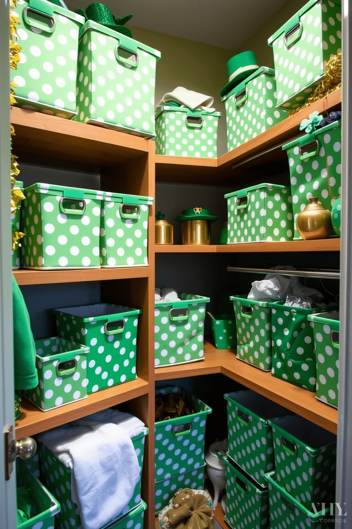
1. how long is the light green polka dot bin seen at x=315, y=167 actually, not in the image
0.45 m
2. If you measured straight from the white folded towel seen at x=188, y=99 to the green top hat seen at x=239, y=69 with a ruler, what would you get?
0.29 m
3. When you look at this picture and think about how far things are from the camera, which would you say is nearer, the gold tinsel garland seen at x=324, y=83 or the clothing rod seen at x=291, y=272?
the gold tinsel garland
